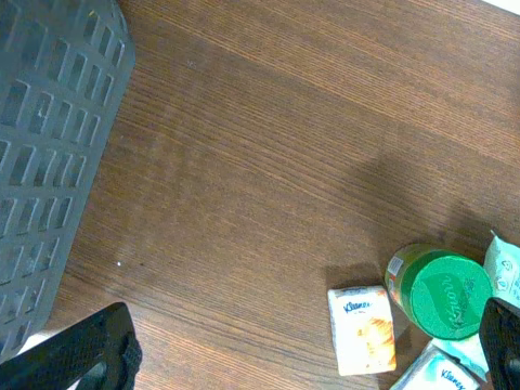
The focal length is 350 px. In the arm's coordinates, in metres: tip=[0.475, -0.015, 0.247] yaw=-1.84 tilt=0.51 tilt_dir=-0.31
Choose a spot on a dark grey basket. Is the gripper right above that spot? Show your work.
Dark grey basket: pixel (50, 53)
Where the gripper would land: (302, 244)
Error right in the picture ≈ -0.166 m
Error up in the picture ≈ 0.132 m
Picture right, in the arm's axes = (cos(yaw), sin(yaw)) = (cos(-1.84), sin(-1.84)) = (-0.266, -0.964)
Picture up, in the arm's axes = (-sin(yaw), cos(yaw)) = (0.964, -0.266)
Move = error right × picture right + error up × picture up = -0.166 × (-0.266, -0.964) + 0.132 × (0.964, -0.266) = (0.171, 0.125) m
Target = tip + move = (0.475, -0.015) + (0.171, 0.125) = (0.646, 0.110) m
Length of the move = √(0.171² + 0.125²) = 0.212 m
Lined up (within 0.02 m)? 0.212 ≥ 0.02, so no
